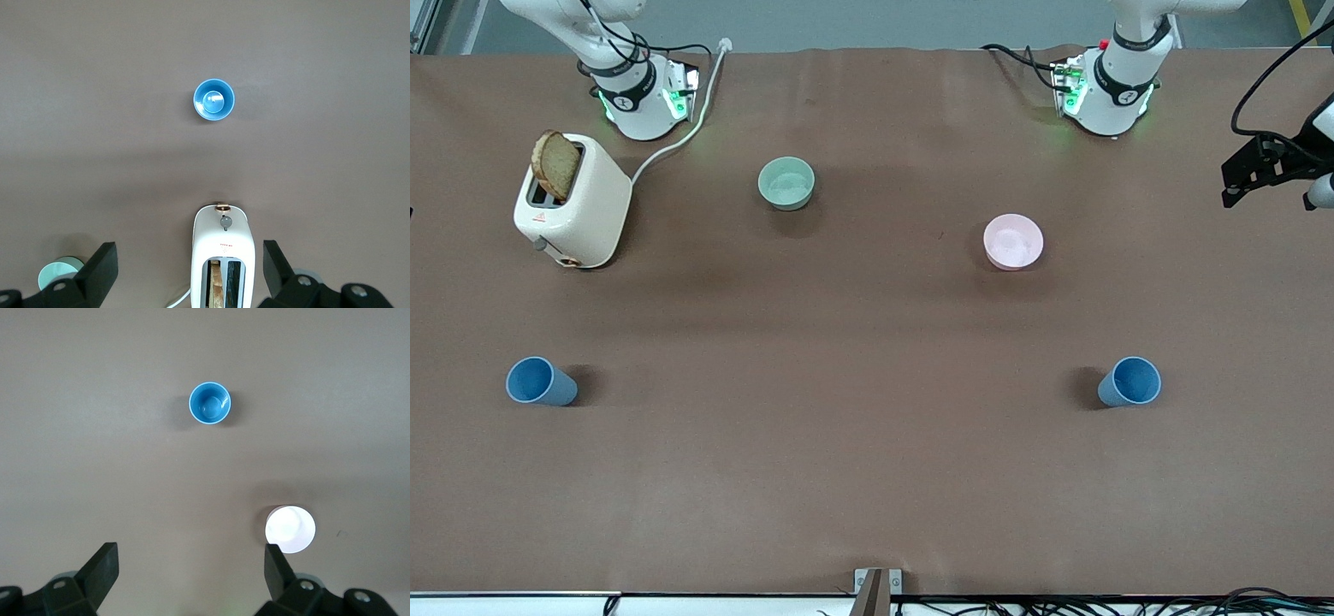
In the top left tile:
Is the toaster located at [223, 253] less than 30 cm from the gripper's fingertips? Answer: No
